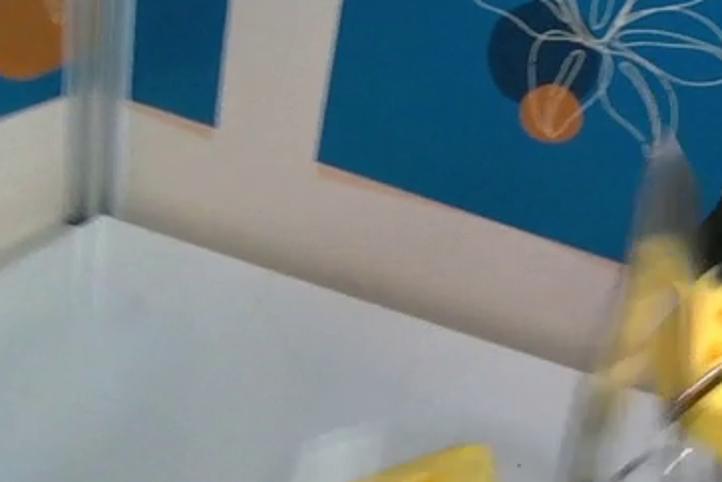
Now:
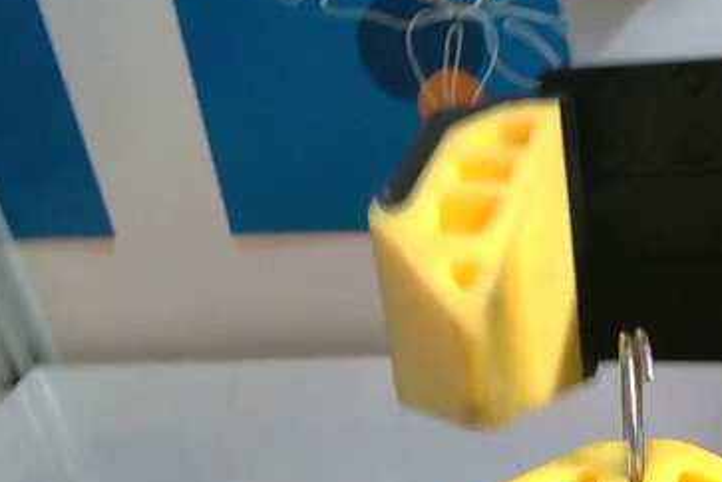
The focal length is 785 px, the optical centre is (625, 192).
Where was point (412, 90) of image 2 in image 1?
[520, 92]
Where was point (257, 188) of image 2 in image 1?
[354, 128]
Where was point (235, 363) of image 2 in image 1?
[273, 273]
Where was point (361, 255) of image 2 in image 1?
[419, 217]
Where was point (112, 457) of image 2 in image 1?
[148, 316]
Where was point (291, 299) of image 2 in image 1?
[342, 235]
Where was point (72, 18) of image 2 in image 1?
out of view
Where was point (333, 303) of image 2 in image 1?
[377, 251]
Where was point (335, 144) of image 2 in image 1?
[436, 115]
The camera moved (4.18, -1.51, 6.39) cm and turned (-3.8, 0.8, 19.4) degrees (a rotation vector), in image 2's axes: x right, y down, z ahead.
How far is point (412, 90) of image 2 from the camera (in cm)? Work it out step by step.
In image 1: (520, 92)
Lens distortion: small
With the camera's turn undone = (520, 92) rotated by (3.8, -0.8, -19.4) degrees = (472, 82)
Shift in x = 472 − 412 = 60 px
Pixels from centre = 472 − 625 = -153 px
Depth = (focal length × move right − pixels from centre × move ahead) ÷ shift = (785 × 4.18 − (-153) × 6.39) ÷ 60 = (3281.3 − (-977.67)) ÷ 60 = 4258.97 ÷ 60 = 71.0 cm
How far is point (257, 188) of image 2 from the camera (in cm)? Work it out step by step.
In image 1: (354, 128)
Lens distortion: small
With the camera's turn undone = (354, 128) rotated by (3.8, -0.8, -19.4) degrees = (326, 172)
Shift in x = 326 − 257 = 69 px
Pixels from centre = 326 − 625 = -299 px
Depth = (focal length × move right − pixels from centre × move ahead) ÷ shift = (785 × 4.18 − (-299) × 6.39) ÷ 69 = (3281.3 − (-1910.61)) ÷ 69 = 5191.91 ÷ 69 = 75.2 cm
